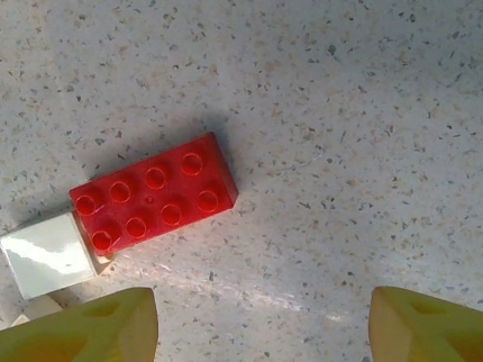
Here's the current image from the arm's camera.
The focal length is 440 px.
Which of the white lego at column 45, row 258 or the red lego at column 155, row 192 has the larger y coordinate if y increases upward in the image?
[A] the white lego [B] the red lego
B
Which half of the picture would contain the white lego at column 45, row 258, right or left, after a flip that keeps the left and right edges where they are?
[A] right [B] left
B
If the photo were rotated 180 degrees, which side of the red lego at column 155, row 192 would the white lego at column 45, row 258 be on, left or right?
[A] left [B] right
B
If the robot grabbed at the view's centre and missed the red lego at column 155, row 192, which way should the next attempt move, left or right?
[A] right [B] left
B
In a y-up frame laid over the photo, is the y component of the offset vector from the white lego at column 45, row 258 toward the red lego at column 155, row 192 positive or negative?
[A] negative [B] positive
B
